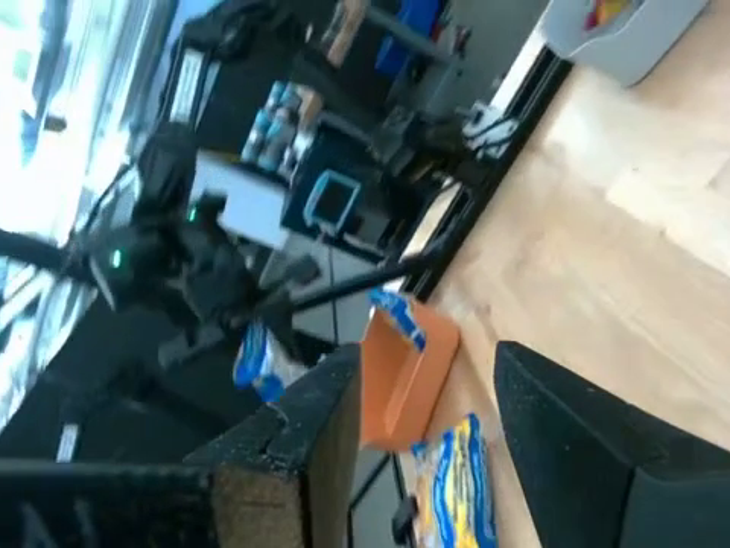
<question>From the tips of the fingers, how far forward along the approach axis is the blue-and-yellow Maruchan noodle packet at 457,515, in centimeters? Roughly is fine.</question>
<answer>About 26 cm, forward only.</answer>
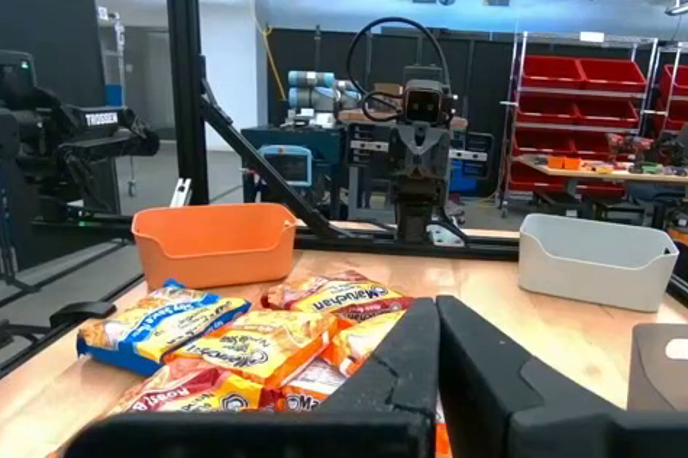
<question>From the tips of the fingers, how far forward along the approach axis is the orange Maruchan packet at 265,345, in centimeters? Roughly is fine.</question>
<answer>About 24 cm, forward only.</answer>
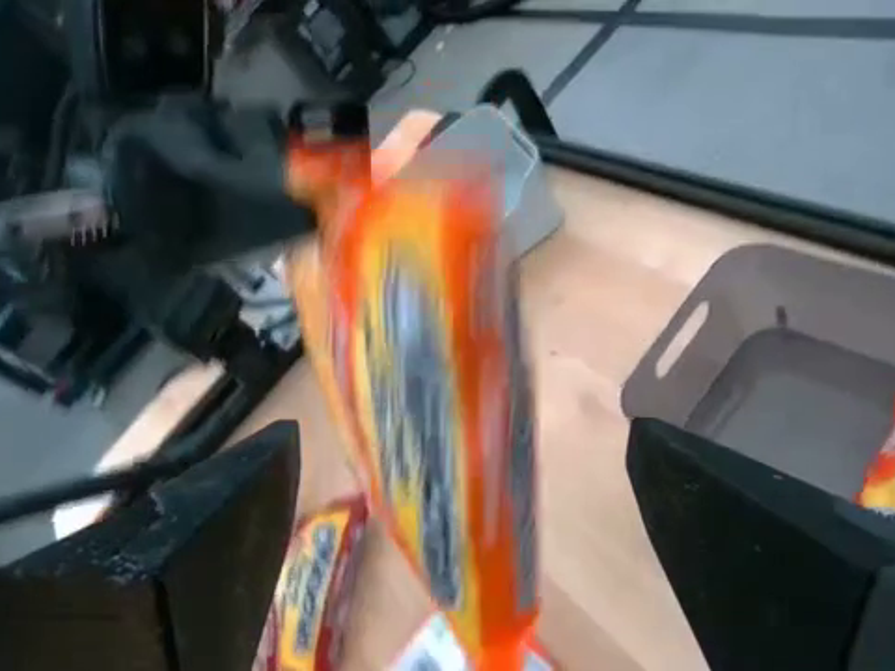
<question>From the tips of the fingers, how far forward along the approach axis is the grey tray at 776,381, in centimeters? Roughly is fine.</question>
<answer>About 26 cm, forward only.</answer>
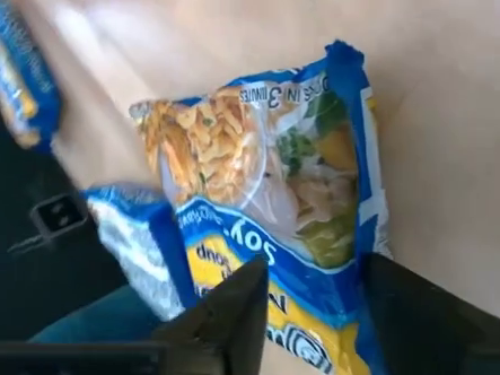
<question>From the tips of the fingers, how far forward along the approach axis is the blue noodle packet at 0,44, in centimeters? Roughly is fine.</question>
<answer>About 25 cm, forward only.</answer>
